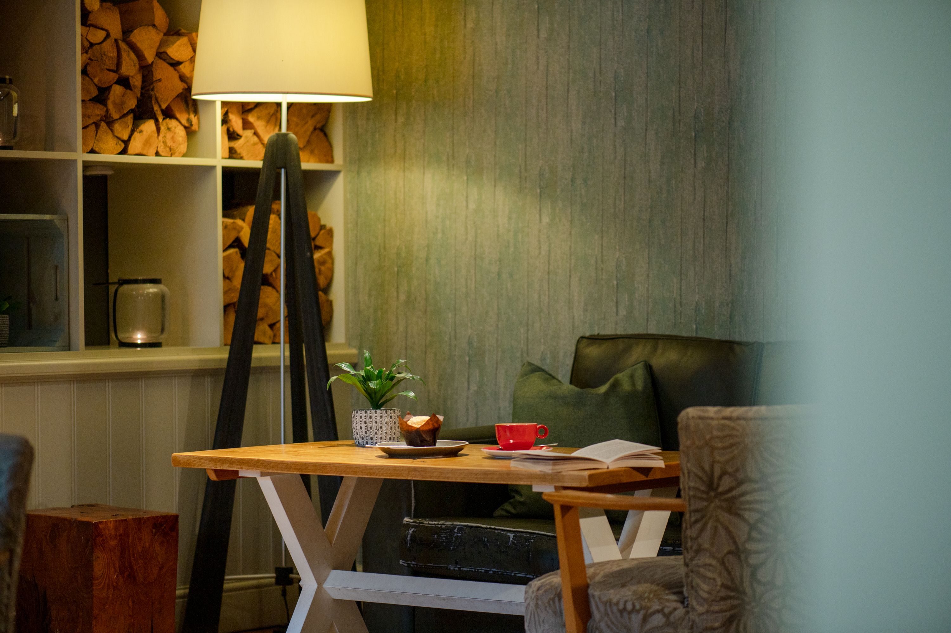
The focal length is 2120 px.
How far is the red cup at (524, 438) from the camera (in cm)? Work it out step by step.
Endpoints: (496, 434), (548, 434)
Actual size ≈ 11.6 cm
Apparent size = 548 - 496 = 52 px
Depth = focal length × actual size / apparent size = 2120 × 11.6 / 52 = 472.9 cm
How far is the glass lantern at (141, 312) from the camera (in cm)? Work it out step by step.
Endpoints: (139, 277), (139, 347)
Actual size ≈ 22.3 cm
Apparent size = 347 - 277 = 70 px
Depth = focal length × actual size / apparent size = 2120 × 22.3 / 70 = 675.4 cm
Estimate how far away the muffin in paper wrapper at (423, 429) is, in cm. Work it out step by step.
Endpoints: (398, 423), (441, 423)
Actual size ≈ 9.6 cm
Apparent size = 441 - 398 = 43 px
Depth = focal length × actual size / apparent size = 2120 × 9.6 / 43 = 473.3 cm
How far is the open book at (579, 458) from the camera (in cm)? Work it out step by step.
Endpoints: (510, 463), (661, 458)
Actual size ≈ 29.7 cm
Apparent size = √((661 - 510)² + (463 - 458)²) = 151 px
Depth = focal length × actual size / apparent size = 2120 × 29.7 / 151 = 417.0 cm
